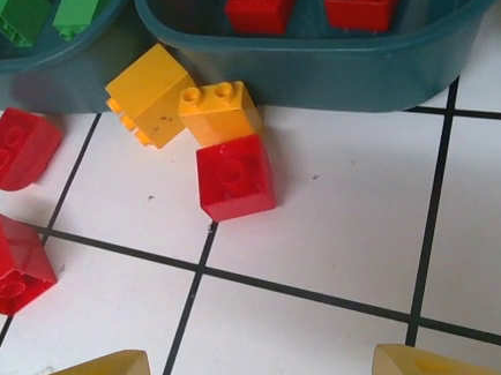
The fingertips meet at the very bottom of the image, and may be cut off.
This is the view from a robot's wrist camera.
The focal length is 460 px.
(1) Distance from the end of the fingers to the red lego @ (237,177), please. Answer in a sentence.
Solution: That's about 12.7 cm.
